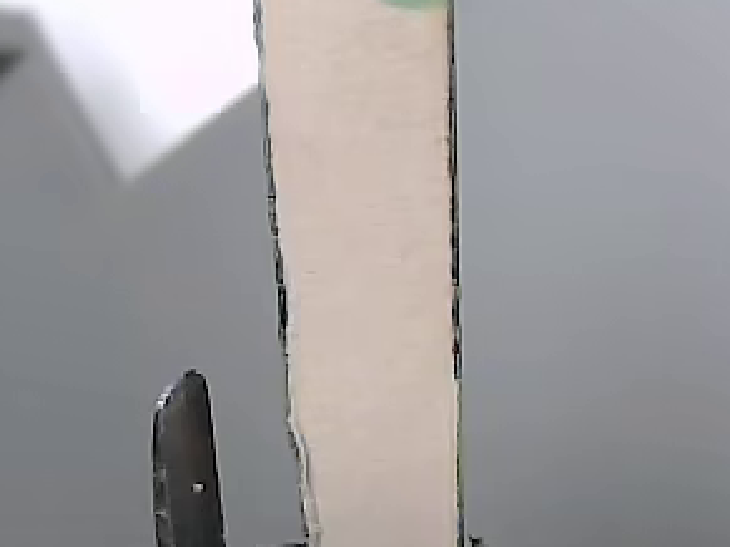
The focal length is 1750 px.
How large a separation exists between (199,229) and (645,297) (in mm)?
72

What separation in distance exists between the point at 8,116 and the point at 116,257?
0.032m

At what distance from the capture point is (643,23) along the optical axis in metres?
0.259

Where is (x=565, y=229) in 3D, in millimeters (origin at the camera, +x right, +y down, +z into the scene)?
(31, -7, 267)

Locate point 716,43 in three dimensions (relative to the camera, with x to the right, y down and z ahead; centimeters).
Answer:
(5.3, -3.5, 25.6)

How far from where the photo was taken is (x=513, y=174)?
26.8 cm

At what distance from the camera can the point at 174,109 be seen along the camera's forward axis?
29.9 cm

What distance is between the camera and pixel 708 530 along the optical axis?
265 millimetres

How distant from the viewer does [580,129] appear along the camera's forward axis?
0.264m

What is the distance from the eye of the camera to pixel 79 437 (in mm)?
287

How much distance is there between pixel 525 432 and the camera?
0.273m

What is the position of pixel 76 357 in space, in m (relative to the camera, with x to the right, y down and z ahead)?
(-0.048, 0.014, 0.286)

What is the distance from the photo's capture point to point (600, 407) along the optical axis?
26.9cm

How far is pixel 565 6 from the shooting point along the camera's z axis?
10.33 inches
